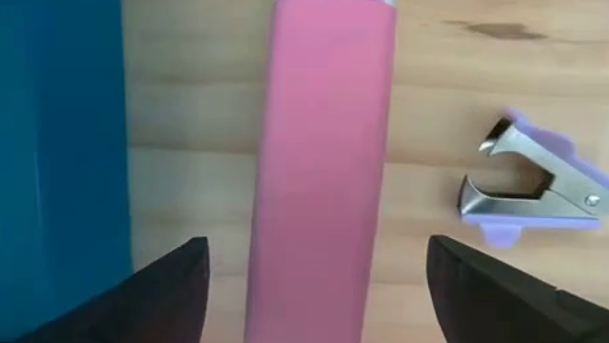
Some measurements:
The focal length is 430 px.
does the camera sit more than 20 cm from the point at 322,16 no
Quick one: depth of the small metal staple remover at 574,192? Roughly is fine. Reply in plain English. Maybe 16 cm.
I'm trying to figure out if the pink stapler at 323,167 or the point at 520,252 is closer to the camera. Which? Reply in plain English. Pretty sure it's the pink stapler at 323,167.
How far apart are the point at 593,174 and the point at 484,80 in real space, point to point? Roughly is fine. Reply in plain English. Best guess: 5 cm.
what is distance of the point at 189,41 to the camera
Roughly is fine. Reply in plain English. Around 16 cm.
